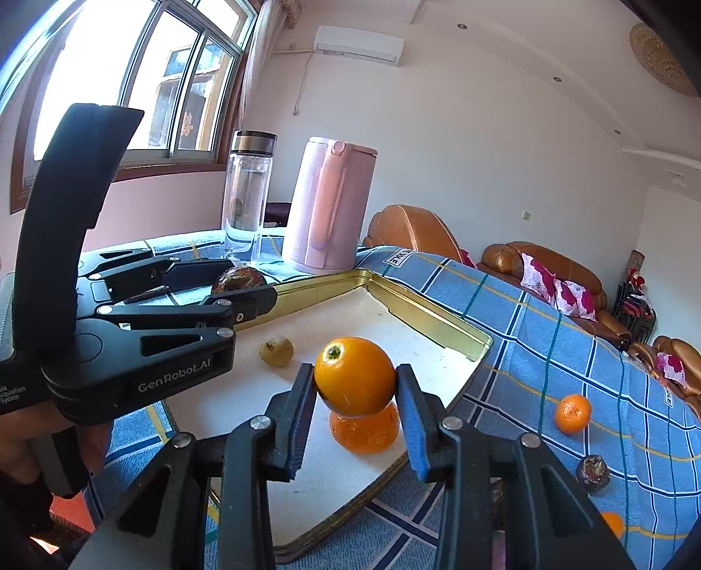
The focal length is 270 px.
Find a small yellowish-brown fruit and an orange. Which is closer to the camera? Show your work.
Small yellowish-brown fruit: at (276, 351), depth: about 21.8 cm
Orange: at (354, 372), depth: about 9.8 cm
Compare the depths: 9.8 < 21.8
Closer: orange
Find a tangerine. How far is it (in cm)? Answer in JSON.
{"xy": [371, 434], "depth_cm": 15.3}
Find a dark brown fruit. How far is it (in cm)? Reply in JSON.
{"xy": [237, 278], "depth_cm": 16.3}
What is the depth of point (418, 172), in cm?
223.9
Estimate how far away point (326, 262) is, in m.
0.44
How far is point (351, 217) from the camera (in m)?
0.42
